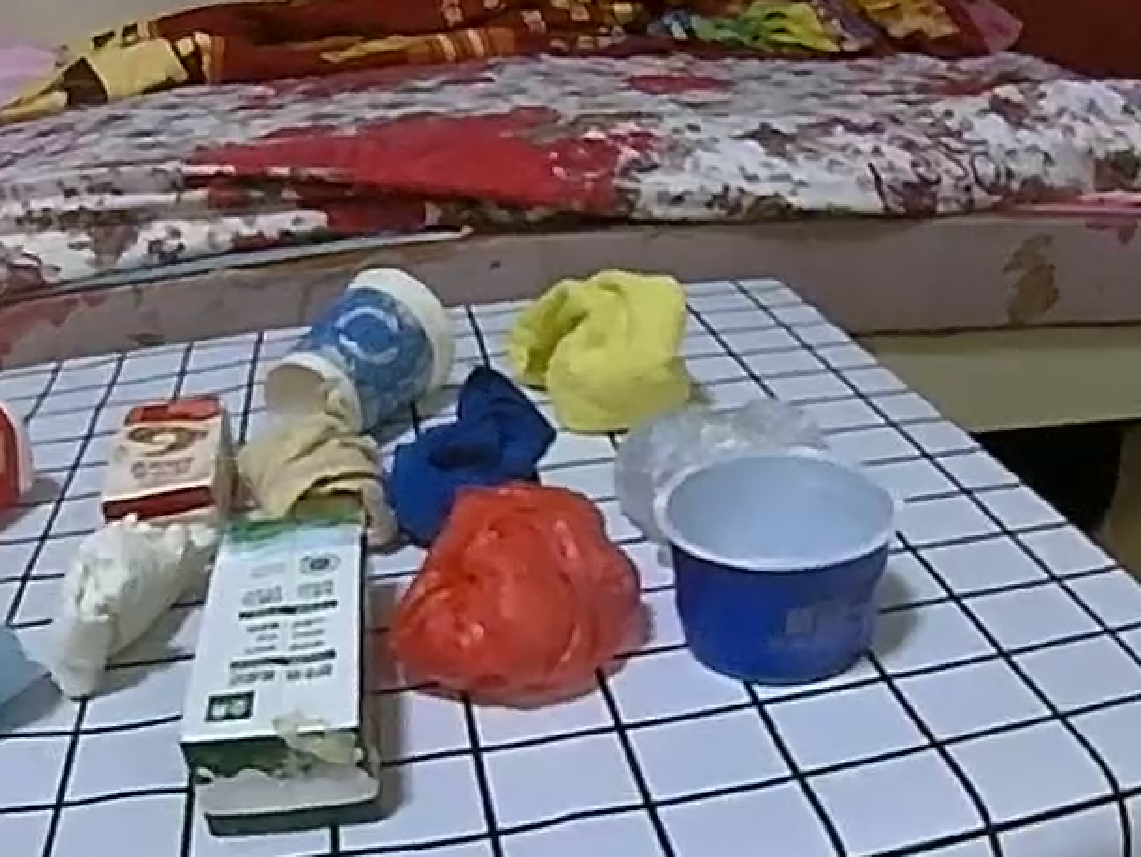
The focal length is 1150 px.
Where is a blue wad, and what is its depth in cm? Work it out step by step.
Position in the image: (466, 455)
Edge pixels: (399, 530), (530, 399)
Apparent size = √((530 − 399)² + (530 − 399)²) = 185 px
Physical size ≈ 7.3 cm
Depth = focal length × physical size ÷ apparent size = 1150 × 7.3 ÷ 185 = 45.4 cm
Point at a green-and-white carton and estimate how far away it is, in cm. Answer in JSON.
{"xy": [285, 670], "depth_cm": 32.4}
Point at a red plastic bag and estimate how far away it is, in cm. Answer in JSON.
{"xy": [519, 595], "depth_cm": 35.7}
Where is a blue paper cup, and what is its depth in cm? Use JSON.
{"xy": [369, 352], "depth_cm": 52.7}
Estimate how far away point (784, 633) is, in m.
0.361
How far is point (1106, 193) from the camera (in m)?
0.918
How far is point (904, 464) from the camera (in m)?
0.513
